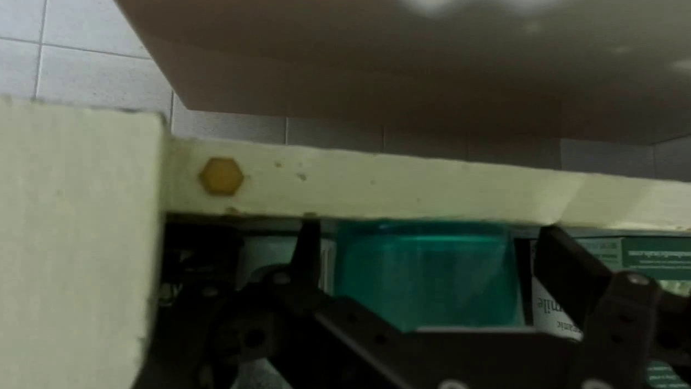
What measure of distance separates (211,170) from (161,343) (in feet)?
0.150

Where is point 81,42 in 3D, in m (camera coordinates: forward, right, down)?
(0.354, -0.229, -0.132)

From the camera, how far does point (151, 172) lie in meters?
0.089

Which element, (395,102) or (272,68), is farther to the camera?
(395,102)

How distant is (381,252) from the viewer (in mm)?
143

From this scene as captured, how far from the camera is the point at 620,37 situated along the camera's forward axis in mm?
201

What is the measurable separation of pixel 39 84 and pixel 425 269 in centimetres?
36.8

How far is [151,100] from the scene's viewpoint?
1.208ft

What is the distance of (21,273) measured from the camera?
0.260 feet

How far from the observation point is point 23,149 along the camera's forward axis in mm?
82

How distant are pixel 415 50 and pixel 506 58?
5.3 centimetres

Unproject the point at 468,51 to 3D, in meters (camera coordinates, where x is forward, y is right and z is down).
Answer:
(0.221, 0.067, -0.078)

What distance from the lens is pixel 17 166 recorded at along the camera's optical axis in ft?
0.266

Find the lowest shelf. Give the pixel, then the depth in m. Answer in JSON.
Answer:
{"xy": [434, 185], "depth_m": 0.135}

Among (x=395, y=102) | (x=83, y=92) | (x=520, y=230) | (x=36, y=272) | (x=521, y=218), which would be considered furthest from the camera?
(x=83, y=92)

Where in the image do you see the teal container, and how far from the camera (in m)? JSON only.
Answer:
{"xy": [423, 275], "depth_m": 0.140}

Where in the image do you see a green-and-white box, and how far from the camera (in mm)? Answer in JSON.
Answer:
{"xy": [663, 259], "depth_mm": 215}

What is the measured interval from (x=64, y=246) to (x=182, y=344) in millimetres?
31

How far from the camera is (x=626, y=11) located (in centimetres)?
17.8

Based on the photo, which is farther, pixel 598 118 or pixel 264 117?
pixel 264 117
